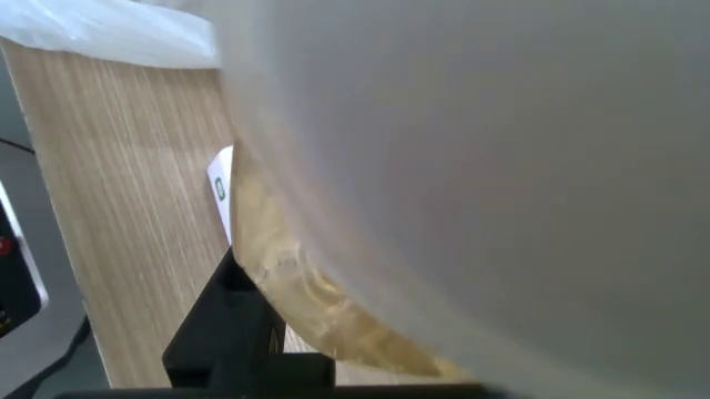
Q: How far away does pixel (192, 259) sit from the point where this was shot?
Options: 27.2 cm | 12.4 cm | 59.7 cm
A: 27.2 cm
Q: Give me the depth of pixel (160, 319).
Options: 54.4 cm | 25.3 cm
A: 25.3 cm
Q: Please report the distance between the lens and pixel (148, 380).
Options: 24.3 cm | 50.9 cm | 106.4 cm
A: 24.3 cm
Q: Compute the depth of pixel (110, 364) in camera coordinates.
Options: 15.2 cm | 23.3 cm
A: 23.3 cm
Q: How far is pixel (125, 30) from where the picture was taken?
Options: 113.0 cm | 244.3 cm | 24.2 cm | 52.3 cm
A: 24.2 cm
Q: Tell me the distance from the viewpoint to pixel (137, 252).
Options: 25.6 cm | 11.7 cm
A: 25.6 cm
Q: Between pixel (160, 319) and pixel (192, 259), what's the distance?
Options: 1.5 cm | 2.7 cm | 8.0 cm | 4.6 cm
A: 4.6 cm
Q: How far does pixel (14, 70) lie from the point of view of this shot?
Options: 40.4 cm | 66.2 cm | 24.6 cm
A: 24.6 cm
